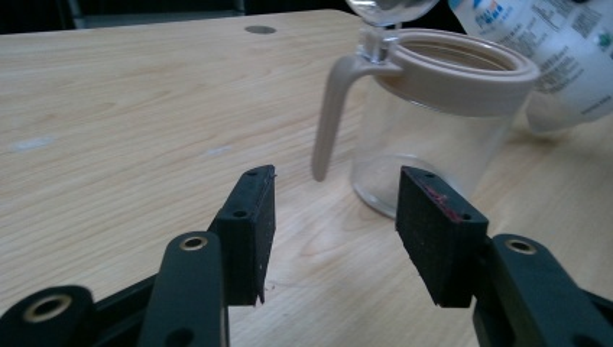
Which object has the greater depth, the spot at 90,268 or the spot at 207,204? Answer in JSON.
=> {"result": "spot at 207,204"}
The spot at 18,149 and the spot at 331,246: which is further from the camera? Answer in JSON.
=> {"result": "spot at 18,149"}
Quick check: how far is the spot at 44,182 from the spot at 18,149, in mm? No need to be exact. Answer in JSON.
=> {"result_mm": 48}
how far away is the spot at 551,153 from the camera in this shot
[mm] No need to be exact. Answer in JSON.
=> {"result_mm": 274}
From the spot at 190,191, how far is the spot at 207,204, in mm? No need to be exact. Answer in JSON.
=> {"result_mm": 16}
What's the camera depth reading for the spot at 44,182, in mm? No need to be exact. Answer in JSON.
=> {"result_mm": 189}
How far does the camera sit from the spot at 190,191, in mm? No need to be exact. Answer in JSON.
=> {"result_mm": 195}
